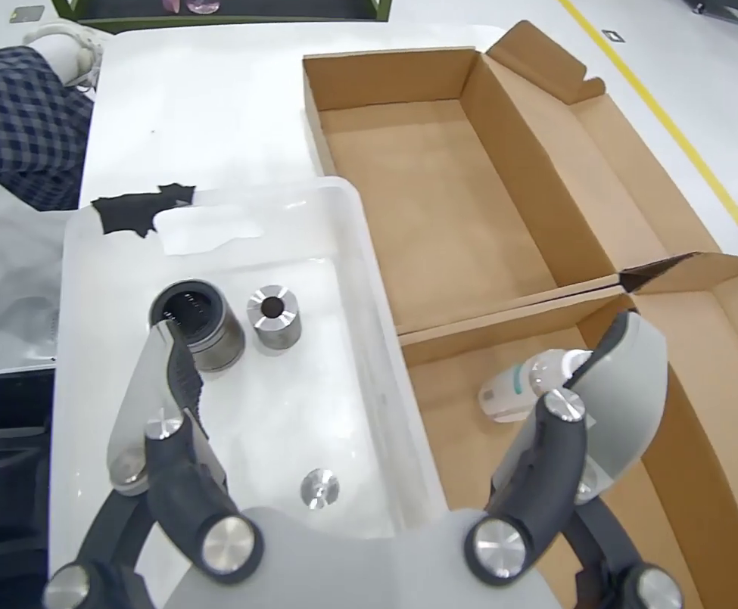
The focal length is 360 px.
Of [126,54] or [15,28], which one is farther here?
[15,28]

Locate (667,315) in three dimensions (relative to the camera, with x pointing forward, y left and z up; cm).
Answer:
(30.5, -26.4, -1.1)

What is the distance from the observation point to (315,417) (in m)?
0.296

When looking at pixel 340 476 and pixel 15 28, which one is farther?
pixel 15 28

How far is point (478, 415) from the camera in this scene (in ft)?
1.011

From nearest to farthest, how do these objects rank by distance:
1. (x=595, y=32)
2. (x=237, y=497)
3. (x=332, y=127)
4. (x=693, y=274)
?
1. (x=237, y=497)
2. (x=693, y=274)
3. (x=332, y=127)
4. (x=595, y=32)

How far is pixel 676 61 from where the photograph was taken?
6.418 feet

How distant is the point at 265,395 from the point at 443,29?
23.18 inches

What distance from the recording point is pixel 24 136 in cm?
38.5

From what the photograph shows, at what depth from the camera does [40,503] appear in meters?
0.511

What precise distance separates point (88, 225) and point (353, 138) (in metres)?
0.282

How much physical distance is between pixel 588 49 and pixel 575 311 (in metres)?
2.256

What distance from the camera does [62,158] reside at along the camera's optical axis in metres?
0.436

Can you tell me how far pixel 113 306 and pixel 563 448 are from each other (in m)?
0.342

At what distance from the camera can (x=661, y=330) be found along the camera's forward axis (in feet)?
0.936

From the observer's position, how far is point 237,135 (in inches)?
16.11

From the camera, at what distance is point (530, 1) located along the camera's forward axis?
1.952 metres

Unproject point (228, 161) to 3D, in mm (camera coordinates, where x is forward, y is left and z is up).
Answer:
(392, 156, 155)

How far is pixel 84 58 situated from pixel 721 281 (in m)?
0.894

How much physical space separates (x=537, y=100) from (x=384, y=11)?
54.0 cm

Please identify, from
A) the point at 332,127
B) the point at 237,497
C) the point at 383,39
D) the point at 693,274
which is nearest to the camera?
the point at 237,497

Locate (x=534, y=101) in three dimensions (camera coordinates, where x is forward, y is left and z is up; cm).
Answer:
(42.2, -19.8, 24.5)

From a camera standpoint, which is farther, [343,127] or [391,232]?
[343,127]
